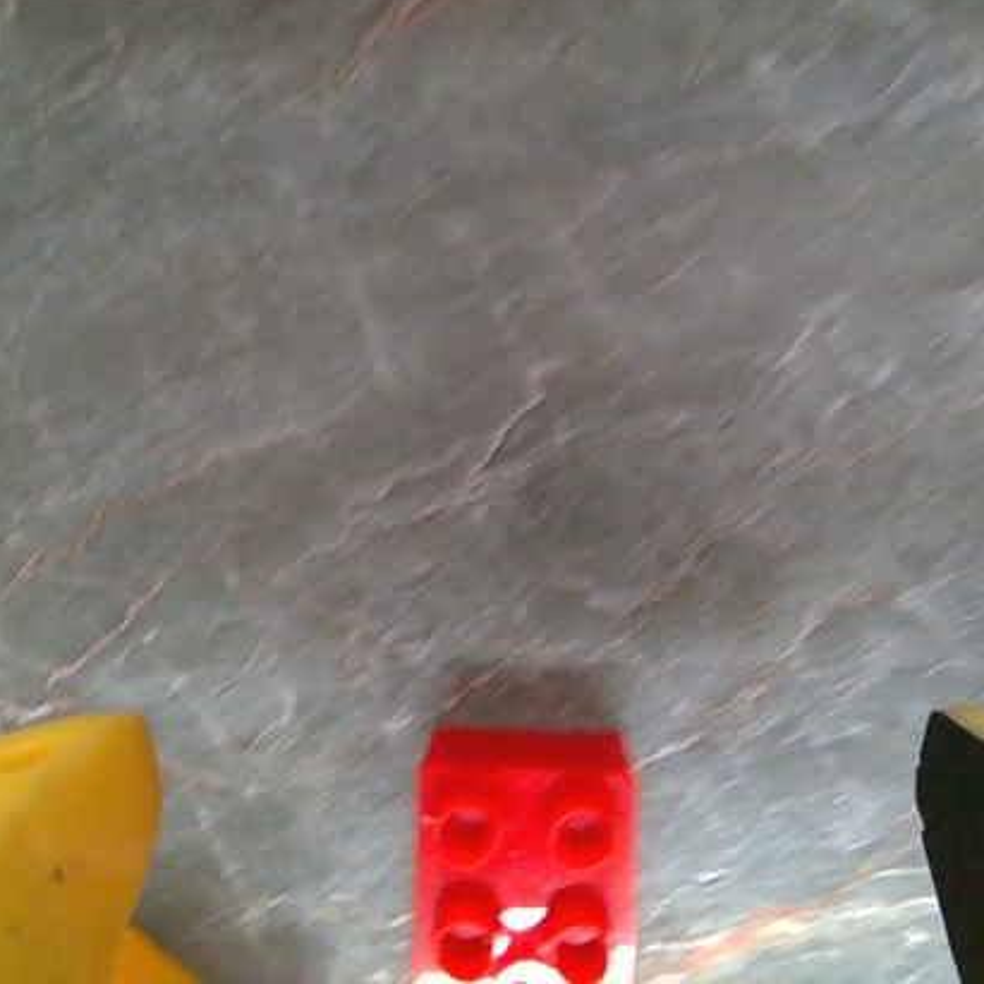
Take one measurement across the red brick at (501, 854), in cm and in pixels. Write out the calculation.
Actual span ≈ 3.1 cm
Endpoints: (417, 854), (635, 854)
Span in the image = 635 − 417 = 218 px
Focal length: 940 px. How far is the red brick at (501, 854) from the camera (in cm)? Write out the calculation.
Distance from the camera = focal length × actual span / span in the image = 940 × 3.1 / 218 = 13.4 cm
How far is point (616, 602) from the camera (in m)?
0.15
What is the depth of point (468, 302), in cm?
15.6
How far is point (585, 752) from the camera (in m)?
0.14
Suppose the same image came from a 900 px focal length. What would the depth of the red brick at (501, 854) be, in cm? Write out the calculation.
Distance from the camera = focal length × actual span / span in the image = 900 × 3.1 / 218 = 12.8 cm
